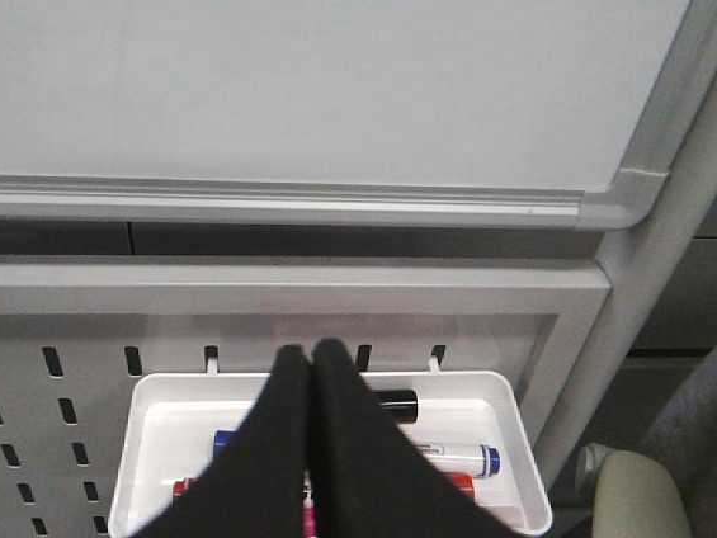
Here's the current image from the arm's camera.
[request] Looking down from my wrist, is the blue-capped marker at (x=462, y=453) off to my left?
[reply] No.
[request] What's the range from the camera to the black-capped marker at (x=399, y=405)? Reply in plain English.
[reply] About 13.0 inches.
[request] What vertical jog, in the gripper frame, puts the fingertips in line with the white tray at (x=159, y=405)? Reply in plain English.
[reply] Should be 5.2 inches down.
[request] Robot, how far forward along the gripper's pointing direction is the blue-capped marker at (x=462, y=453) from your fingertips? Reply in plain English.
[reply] Looks like 5.9 inches.
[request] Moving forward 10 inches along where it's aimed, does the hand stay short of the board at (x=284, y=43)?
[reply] No.
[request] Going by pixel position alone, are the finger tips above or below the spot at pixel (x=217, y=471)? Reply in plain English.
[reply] The finger tips appear above the spot at pixel (x=217, y=471) in the picture.
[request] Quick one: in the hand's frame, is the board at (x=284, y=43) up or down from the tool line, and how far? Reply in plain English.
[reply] Move 2.1 inches up.
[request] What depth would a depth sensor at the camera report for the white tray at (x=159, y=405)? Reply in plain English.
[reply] About 12.8 inches.
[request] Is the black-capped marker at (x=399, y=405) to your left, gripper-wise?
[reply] No.
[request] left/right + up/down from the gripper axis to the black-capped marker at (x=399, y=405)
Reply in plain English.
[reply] You'd move 1.8 inches right and 5.4 inches down.
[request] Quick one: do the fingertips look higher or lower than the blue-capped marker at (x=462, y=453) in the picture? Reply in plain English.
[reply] In the picture, the fingertips appear higher than the blue-capped marker at (x=462, y=453).
